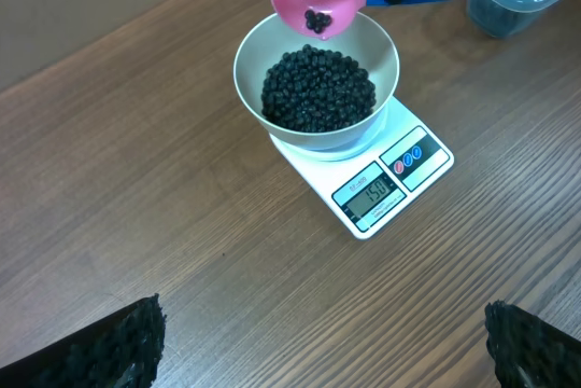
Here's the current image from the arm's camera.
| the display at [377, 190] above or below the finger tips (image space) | above |
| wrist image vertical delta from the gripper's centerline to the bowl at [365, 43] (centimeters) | up: 5.2 |
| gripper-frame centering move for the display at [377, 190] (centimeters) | right: 4.9 / down: 9.6 |
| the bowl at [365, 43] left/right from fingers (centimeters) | right: 3.6 |
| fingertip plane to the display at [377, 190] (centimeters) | 28.4 |
